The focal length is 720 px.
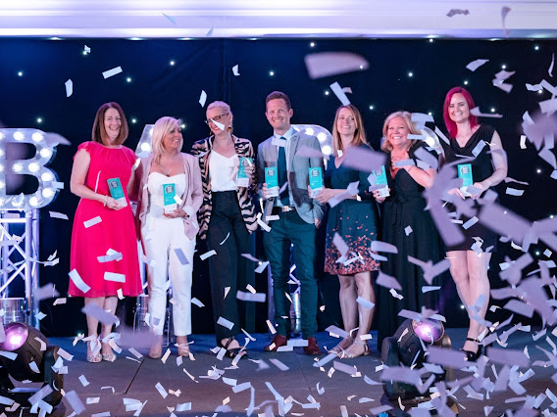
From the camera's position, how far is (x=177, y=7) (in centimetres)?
562

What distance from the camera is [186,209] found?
4.56m

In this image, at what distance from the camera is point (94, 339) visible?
455cm

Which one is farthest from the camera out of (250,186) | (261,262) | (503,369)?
(261,262)

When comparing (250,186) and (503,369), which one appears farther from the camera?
(250,186)

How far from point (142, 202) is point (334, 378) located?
1690 millimetres

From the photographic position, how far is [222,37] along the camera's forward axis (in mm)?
5810

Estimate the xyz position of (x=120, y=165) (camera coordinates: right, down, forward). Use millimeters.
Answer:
(-1021, -275, 4629)

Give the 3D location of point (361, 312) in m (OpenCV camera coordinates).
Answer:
(0.54, 0.67, 4.63)

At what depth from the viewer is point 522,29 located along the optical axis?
5806 mm

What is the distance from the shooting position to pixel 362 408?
10.7 feet

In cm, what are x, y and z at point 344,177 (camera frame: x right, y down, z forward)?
(43, -20, 461)

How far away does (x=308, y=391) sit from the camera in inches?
144

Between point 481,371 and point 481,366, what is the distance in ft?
0.26

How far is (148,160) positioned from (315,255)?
1.26 m

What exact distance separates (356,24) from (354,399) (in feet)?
11.0

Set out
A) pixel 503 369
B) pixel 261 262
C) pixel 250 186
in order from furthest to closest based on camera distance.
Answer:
1. pixel 261 262
2. pixel 250 186
3. pixel 503 369

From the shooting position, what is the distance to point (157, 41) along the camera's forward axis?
19.1ft

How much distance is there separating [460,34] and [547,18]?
0.69 metres

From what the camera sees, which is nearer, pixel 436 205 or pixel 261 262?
pixel 436 205

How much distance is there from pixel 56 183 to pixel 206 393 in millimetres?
2424

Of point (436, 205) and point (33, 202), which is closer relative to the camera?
point (436, 205)

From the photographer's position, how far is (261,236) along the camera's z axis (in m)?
5.82
